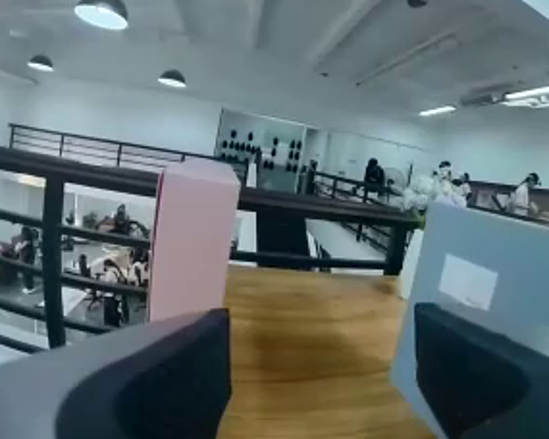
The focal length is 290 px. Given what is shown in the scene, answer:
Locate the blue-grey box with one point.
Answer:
(492,278)

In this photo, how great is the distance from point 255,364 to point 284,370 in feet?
0.160

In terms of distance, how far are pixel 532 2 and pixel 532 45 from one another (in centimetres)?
317.9

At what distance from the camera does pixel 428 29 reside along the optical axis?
3.394m

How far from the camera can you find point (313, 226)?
6.372 meters

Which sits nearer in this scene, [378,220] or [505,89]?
[378,220]

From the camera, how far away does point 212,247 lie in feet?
0.761

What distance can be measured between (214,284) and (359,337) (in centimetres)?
46.9

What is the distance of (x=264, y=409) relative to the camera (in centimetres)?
39.0

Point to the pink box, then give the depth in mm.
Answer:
(193, 239), 227 mm

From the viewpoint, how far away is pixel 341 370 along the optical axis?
490 millimetres

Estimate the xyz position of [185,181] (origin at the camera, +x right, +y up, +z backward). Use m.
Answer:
(-0.067, 0.027, -0.216)

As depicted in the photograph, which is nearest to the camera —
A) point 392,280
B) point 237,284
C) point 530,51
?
point 237,284

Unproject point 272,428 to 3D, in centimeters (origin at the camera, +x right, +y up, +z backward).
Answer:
(-1.0, -27.8, -35.8)

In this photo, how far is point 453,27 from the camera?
3.030m

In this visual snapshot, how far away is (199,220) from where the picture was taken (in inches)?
8.85

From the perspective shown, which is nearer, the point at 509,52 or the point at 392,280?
the point at 392,280

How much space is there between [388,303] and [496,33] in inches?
170.54

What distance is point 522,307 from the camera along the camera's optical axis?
23.9 centimetres
